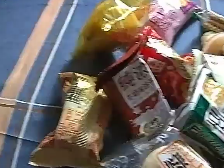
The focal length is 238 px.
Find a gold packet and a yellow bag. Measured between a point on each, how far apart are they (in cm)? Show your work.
Gold packet: pixel (76, 123), depth ~ 19.0 cm
Yellow bag: pixel (115, 19), depth ~ 20.4 cm
Gap across the image ~ 10.0 cm
Depth gap = 20.4 - 19.0 = 1.4 cm
Total distance = sqrt(gap across the image**2 + depth gap**2) = sqrt(10.0**2 + 1.4**2) = 10.1 cm
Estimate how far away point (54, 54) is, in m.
0.285
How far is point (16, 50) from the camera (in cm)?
30.0
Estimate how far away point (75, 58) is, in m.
0.276
